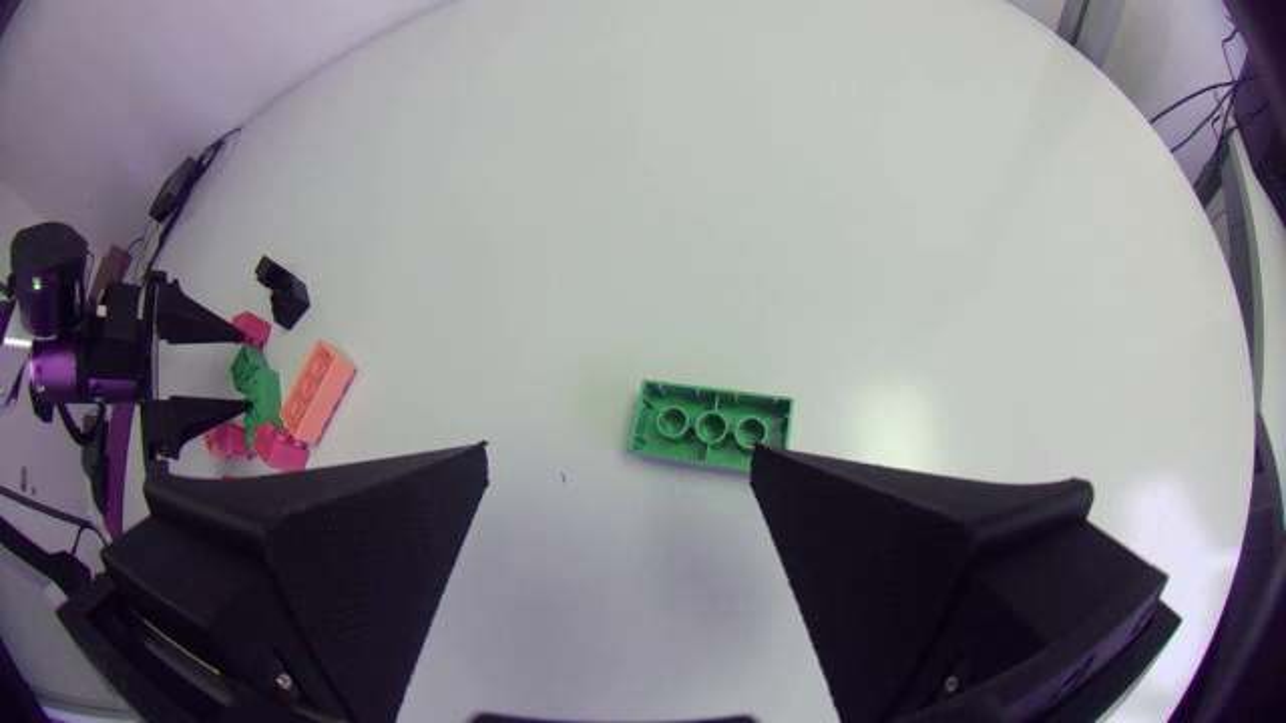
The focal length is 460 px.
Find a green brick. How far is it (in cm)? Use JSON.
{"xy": [704, 424], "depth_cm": 17.9}
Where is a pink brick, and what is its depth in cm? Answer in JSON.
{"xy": [328, 370], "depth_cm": 24.5}
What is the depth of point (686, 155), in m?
0.260
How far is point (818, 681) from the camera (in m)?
0.141
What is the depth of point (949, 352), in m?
0.178
